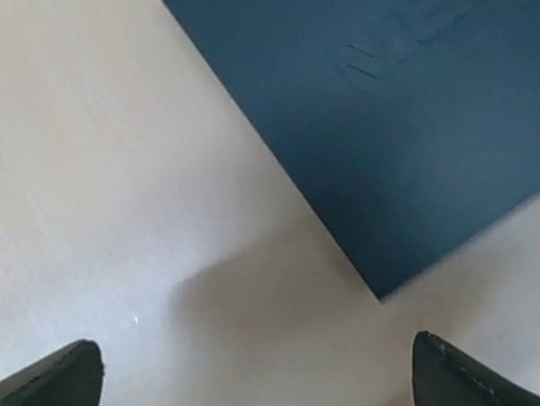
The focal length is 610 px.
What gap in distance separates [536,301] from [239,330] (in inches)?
3.32

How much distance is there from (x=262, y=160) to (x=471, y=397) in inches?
3.68

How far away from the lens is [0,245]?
0.185m

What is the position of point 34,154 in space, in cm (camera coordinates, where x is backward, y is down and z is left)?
(-18.3, -1.4, 6.9)

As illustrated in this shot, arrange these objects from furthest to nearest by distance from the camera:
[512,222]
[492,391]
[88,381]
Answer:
1. [512,222]
2. [88,381]
3. [492,391]

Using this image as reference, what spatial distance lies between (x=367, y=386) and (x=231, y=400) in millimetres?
41

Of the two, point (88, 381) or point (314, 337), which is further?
point (314, 337)

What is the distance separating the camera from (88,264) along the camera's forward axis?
182 mm

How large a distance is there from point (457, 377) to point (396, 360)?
0.061 m

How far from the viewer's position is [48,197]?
7.21 inches

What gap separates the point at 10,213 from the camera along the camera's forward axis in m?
0.185

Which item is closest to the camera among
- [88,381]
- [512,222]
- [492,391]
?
[492,391]

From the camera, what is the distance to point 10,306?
185 millimetres

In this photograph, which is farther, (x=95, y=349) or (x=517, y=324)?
(x=517, y=324)

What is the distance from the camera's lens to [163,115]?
179 millimetres

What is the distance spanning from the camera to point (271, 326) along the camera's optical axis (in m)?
0.176

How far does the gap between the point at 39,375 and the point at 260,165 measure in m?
0.086

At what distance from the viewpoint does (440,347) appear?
0.130 metres

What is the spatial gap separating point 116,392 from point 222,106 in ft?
0.299

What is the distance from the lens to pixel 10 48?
7.24 inches

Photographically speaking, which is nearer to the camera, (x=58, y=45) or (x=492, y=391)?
(x=492, y=391)

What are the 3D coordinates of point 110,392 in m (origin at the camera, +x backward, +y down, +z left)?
(-0.182, 0.058, 0.049)

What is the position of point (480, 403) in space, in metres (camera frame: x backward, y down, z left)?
(-0.098, 0.033, -0.035)
